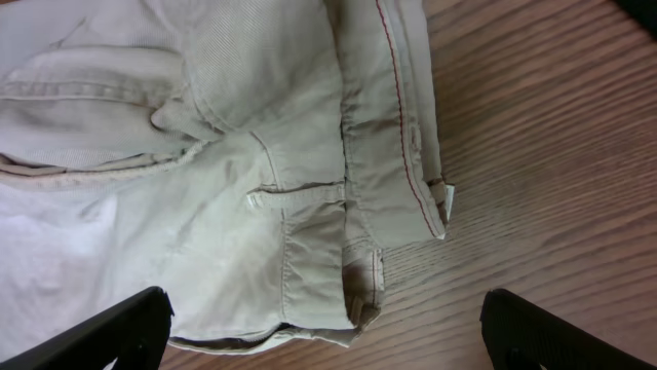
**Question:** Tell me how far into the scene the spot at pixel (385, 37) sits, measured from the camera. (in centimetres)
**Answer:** About 17.2 cm.

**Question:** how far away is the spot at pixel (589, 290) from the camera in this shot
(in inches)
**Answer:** It's 8.5 in away.

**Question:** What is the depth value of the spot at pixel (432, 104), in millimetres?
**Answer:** Its depth is about 184 mm.

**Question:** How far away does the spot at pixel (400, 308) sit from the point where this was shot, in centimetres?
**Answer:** The camera is 24.9 cm from the spot at pixel (400, 308).

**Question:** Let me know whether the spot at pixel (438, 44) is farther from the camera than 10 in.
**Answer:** No

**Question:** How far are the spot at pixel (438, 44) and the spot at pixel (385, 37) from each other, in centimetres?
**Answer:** It's about 3.0 cm.

